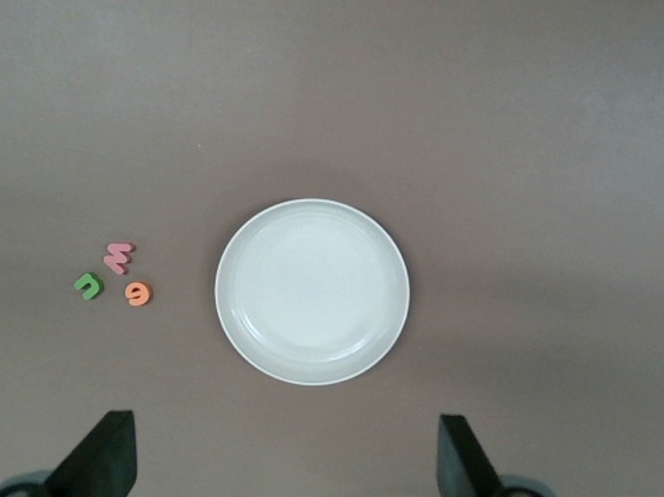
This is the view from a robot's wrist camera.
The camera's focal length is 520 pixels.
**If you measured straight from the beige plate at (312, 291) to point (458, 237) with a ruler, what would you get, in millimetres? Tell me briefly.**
The estimated distance from point (458, 237) to the beige plate at (312, 291) is 163mm.

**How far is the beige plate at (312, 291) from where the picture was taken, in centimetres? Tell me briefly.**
From the lens, the beige plate at (312, 291) is about 54.7cm away.

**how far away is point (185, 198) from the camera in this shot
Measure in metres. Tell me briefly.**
The camera is separated from point (185, 198) by 0.536m.

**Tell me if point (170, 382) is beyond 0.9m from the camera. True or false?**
False

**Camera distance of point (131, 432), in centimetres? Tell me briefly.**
Point (131, 432) lies at roughly 14.7cm from the camera.

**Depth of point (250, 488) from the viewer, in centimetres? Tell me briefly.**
Relative to the camera, point (250, 488) sits at a depth of 60.5cm.

